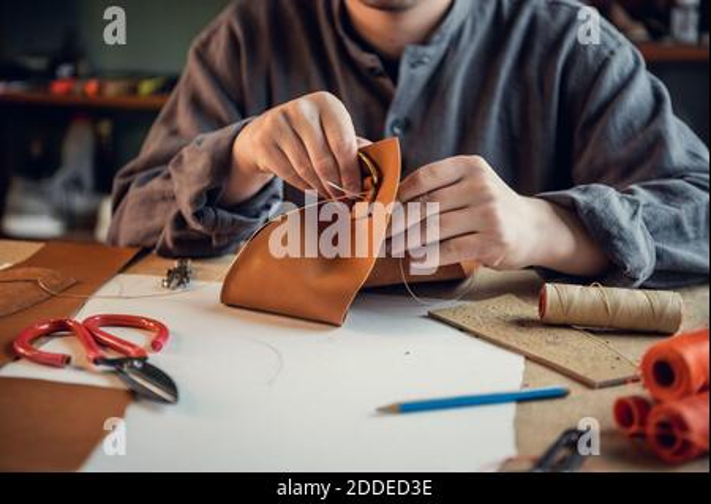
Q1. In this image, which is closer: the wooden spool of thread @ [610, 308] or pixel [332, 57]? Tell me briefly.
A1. It's the wooden spool of thread @ [610, 308].

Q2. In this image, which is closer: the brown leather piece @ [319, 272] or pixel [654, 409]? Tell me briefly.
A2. It's pixel [654, 409].

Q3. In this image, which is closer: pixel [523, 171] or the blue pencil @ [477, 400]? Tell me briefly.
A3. It's the blue pencil @ [477, 400].

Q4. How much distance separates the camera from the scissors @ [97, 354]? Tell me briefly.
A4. About 1.17 m from the camera.

